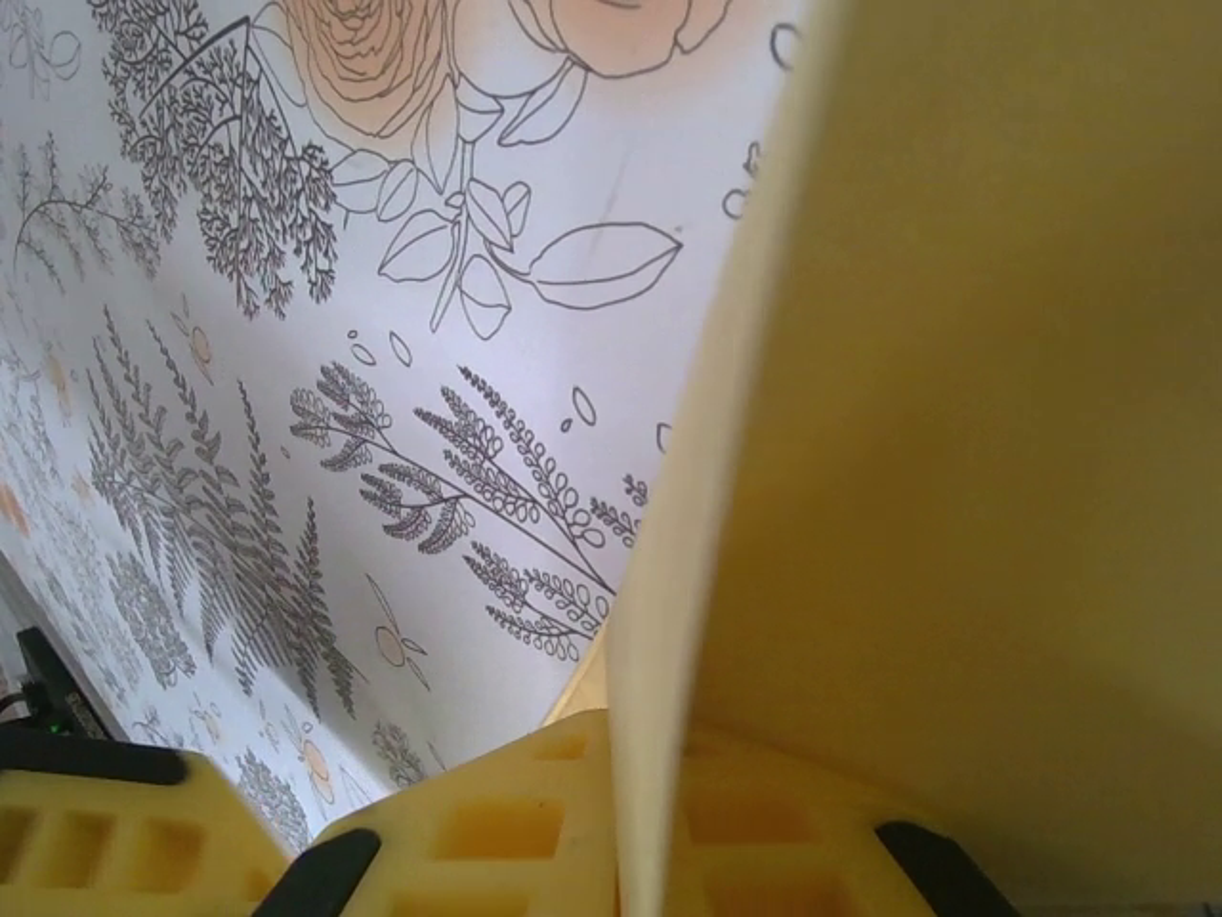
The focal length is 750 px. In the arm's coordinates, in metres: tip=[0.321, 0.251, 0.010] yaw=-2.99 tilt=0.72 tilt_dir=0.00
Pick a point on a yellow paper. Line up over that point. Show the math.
Yellow paper: at (955, 383)
Where the gripper would land: (634, 735)
Error right in the picture ~ 0.033 m
Error up in the picture ~ 0.052 m
Picture right, in the arm's axes = (cos(yaw), sin(yaw)) = (cos(-2.99), sin(-2.99)) = (-0.989, -0.151)
Picture up, in the arm's axes = (-sin(yaw), cos(yaw)) = (0.151, -0.989)
Move = error right * picture right + error up * picture up = 0.033 * (-0.989, -0.151) + 0.052 * (0.151, -0.989) = (-0.025, -0.056) m
Goal = tip + move = (0.321, 0.251) + (-0.025, -0.056) = (0.296, 0.195) m
Length of the move = sqrt((-0.025)**2 + (-0.056)**2) = 0.061 m
Lined up to begin with (within 0.02 m)? 0.061 >= 0.02, so no
